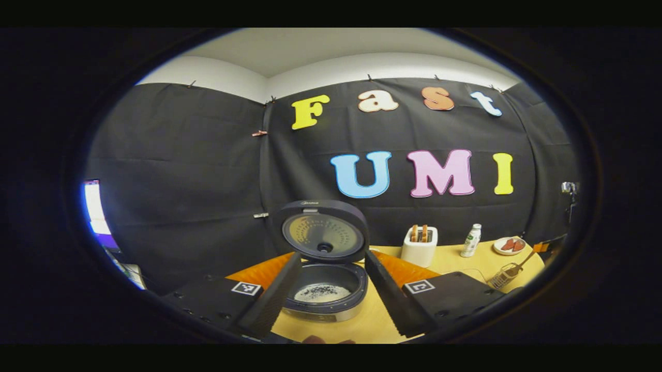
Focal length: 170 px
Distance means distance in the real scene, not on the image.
- distance between pixel (x=208, y=108) and pixel (x=340, y=236): 45.4 inches
- deeper object, pixel (x=250, y=236) vs pixel (x=448, y=245): pixel (x=250, y=236)
- depth reading for pixel (x=468, y=199): 25.9 inches
- farther target (pixel (x=340, y=236), pixel (x=297, y=126)): pixel (x=297, y=126)
- pixel (x=208, y=108) distance from lens: 28.8 inches
- straight-line distance pixel (x=448, y=245) to pixel (x=250, y=236): 49.7 inches
- estimated depth of pixel (x=219, y=231): 31.9 inches
